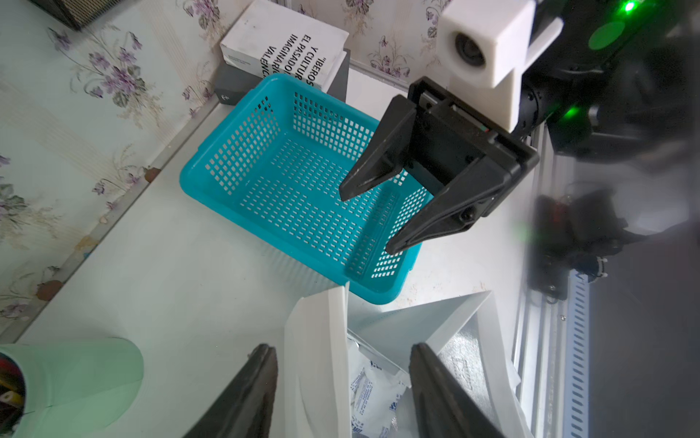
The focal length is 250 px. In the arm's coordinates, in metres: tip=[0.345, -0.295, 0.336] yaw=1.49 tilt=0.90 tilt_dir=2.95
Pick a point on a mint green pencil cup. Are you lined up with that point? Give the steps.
Mint green pencil cup: at (84, 377)
Spot straight below the gripper: (317, 340)
Offset right in the image ≈ -0.249 m
Offset up in the image ≈ -0.031 m
Image right, in the arm's axes = (cos(yaw), sin(yaw)) = (cos(1.49), sin(1.49)) = (0.081, 0.997)
Image up, in the arm's axes = (-sin(yaw), cos(yaw)) = (-0.997, 0.081)
Move = offset right * image right + offset up * image up = -0.249 * (0.081, 0.997) + (-0.031) * (-0.997, 0.081) = (0.011, -0.251) m
Goal = tip + move = (0.345, -0.295) + (0.011, -0.251) = (0.356, -0.546) m
Distance to move = sqrt(0.011^2 + (-0.251)^2) = 0.251 m
Lined up (within 0.02 m)? 0.251 >= 0.02, so no
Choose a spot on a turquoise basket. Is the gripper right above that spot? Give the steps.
Turquoise basket: at (266, 171)
Spot straight below the gripper: (317, 340)
Offset right in the image ≈ -0.113 m
Offset up in the image ≈ 0.285 m
Image right, in the arm's axes = (cos(yaw), sin(yaw)) = (cos(1.49), sin(1.49)) = (0.081, 0.997)
Image up, in the arm's axes = (-sin(yaw), cos(yaw)) = (-0.997, 0.081)
Move = offset right * image right + offset up * image up = -0.113 * (0.081, 0.997) + 0.285 * (-0.997, 0.081) = (-0.293, -0.090) m
Goal = tip + move = (0.345, -0.295) + (-0.293, -0.090) = (0.052, -0.385) m
Distance to move = sqrt((-0.293)^2 + (-0.090)^2) = 0.307 m
Lined up (within 0.02 m)? 0.307 >= 0.02, so no
